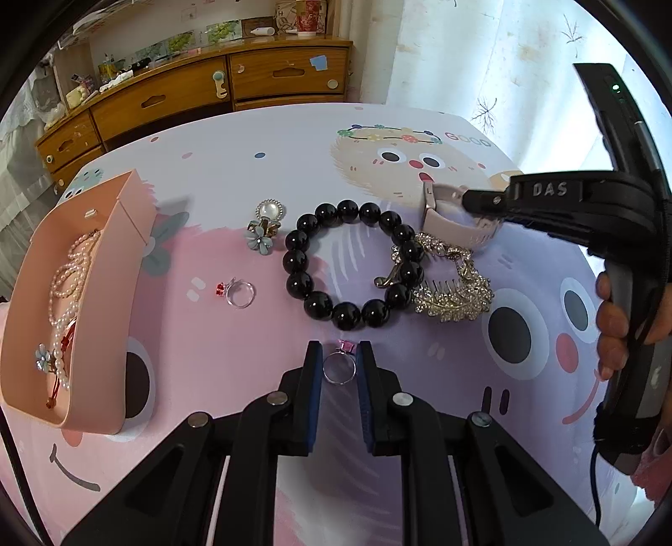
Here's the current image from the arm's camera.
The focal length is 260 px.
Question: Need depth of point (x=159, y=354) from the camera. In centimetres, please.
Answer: Maybe 12.2cm.

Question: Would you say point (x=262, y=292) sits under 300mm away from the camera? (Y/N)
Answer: Y

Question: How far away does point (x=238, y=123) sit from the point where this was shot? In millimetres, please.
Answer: Around 263mm.

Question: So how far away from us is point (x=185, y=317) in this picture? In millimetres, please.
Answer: It's roughly 135mm from the lens.

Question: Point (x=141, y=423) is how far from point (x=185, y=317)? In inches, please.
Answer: 2.8in

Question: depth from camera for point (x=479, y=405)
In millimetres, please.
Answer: Maybe 119mm.

